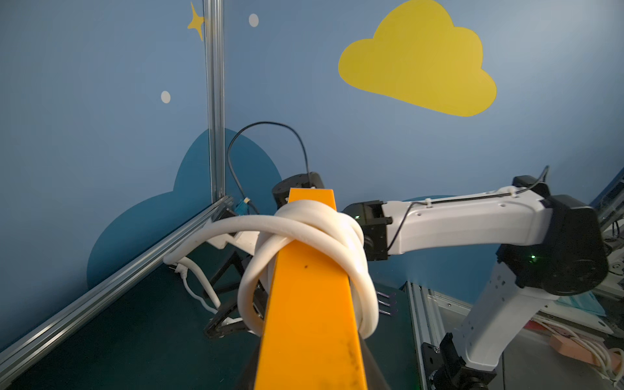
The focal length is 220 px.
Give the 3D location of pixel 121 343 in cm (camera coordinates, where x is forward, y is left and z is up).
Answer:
(42.9, 36.7, -24.4)

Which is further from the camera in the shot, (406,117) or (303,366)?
(406,117)

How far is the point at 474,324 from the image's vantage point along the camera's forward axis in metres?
0.395

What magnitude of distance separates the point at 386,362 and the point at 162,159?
68.9 cm

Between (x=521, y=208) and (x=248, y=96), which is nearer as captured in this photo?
(x=521, y=208)

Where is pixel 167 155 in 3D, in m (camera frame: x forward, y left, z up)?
(0.525, 0.338, 0.124)

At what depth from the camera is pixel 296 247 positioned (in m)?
0.100

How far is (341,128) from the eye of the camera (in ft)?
1.893

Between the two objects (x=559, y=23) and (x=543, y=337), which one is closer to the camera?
(x=559, y=23)

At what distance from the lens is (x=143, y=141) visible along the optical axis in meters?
0.459

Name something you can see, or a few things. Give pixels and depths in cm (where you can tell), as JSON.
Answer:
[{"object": "white cord", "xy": [304, 229]}, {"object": "orange power strip", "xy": [311, 304], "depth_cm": 7.9}]

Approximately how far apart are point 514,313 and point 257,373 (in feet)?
1.465

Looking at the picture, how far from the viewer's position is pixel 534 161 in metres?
0.514

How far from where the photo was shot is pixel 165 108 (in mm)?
483

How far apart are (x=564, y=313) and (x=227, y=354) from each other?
1.027m

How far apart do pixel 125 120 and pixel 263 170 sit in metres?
0.339

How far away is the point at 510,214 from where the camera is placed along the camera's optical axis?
0.271m

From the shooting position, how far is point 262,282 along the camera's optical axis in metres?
0.105
